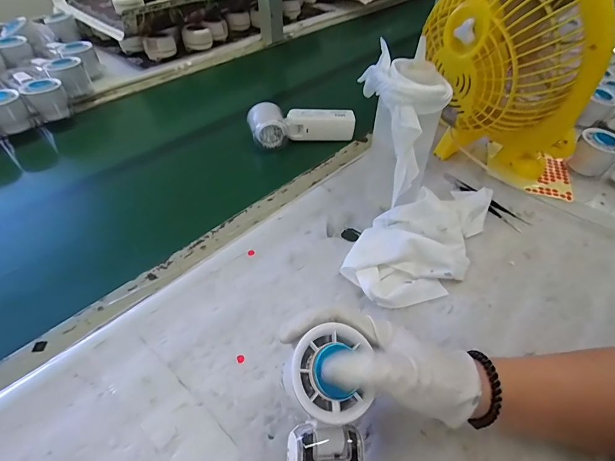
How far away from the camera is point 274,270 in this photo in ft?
1.267

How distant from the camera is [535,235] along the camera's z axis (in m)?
0.417

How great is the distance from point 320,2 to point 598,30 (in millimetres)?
946

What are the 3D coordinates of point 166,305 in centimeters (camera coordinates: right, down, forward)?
(-14.0, 7.5, 35.1)

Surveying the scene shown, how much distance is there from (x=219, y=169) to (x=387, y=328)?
785 mm

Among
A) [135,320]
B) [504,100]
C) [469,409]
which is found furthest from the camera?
[504,100]

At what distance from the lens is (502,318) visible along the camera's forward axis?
0.342 m

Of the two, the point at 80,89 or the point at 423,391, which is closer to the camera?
the point at 423,391

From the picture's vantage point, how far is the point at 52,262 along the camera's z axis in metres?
0.666

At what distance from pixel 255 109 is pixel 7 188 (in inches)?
17.57

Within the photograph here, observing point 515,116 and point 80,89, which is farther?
point 80,89

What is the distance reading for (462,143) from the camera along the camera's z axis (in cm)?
49.9

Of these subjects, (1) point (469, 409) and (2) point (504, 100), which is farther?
(2) point (504, 100)

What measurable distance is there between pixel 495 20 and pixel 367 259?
0.290 m

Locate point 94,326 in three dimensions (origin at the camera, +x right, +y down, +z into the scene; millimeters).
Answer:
(-209, 95, 350)

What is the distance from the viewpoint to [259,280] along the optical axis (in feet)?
1.238

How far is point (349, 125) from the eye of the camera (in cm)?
56.6

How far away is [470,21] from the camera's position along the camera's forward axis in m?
0.378

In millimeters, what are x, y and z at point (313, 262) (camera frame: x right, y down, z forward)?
(8, 36, 394)

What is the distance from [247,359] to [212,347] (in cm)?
3.6

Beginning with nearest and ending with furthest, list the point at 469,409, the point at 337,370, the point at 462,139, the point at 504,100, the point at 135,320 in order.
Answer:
the point at 337,370 → the point at 469,409 → the point at 135,320 → the point at 504,100 → the point at 462,139

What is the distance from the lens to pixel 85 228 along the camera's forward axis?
2.352 feet

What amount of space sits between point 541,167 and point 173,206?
2.556 feet
